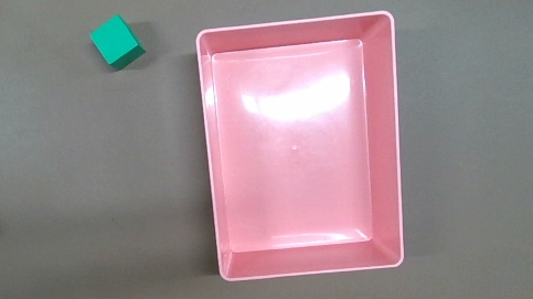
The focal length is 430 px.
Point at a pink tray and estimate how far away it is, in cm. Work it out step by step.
Pixel: (300, 262)
Opposite edges: (294, 21), (317, 272)
Size in pixels = √((317 − 294)² + (272 − 21)²) = 252 px
Actual size ≈ 32.6 cm
Depth = focal length × actual size / size in pixels = 430 × 32.6 / 252 = 55.6 cm
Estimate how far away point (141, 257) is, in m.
0.670
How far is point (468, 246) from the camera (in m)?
0.648
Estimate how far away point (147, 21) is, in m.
0.617
